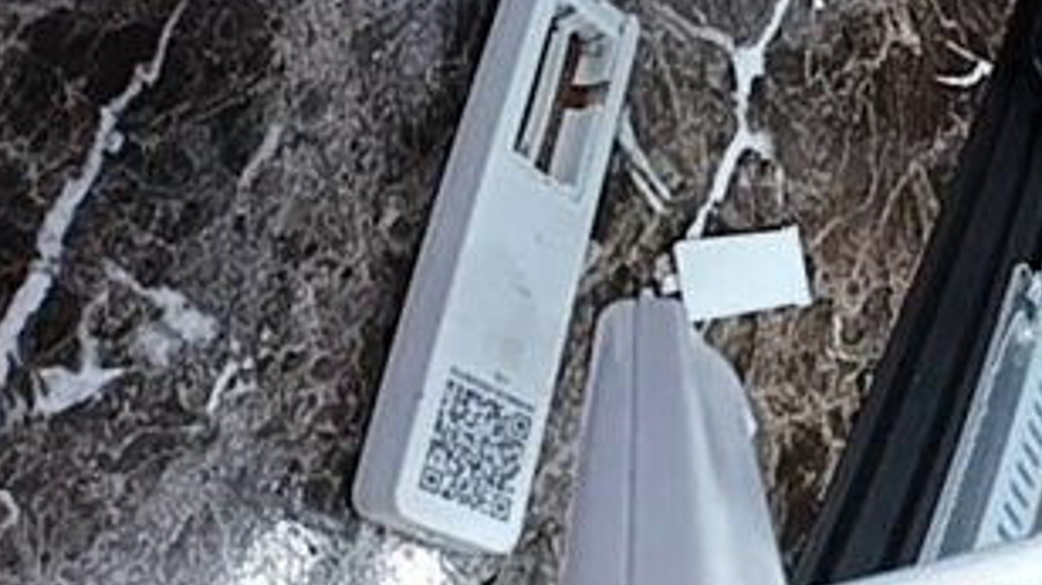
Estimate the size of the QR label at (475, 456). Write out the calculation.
Physical size ≈ 2.7 cm
Edges: (461, 506), (496, 390)
Apparent size = √((496 − 461)² + (506 − 390)²) = 121 px
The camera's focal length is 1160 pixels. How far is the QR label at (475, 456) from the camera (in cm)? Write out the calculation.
Distance from the camera = focal length × physical size ÷ apparent size = 1160 × 2.7 ÷ 121 = 25.9 cm
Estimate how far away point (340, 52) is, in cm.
26.7
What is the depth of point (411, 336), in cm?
25.3
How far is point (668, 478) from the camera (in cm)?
9.0
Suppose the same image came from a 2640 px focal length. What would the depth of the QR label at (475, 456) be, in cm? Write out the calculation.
Distance from the camera = focal length × physical size ÷ apparent size = 2640 × 2.7 ÷ 121 = 58.9 cm
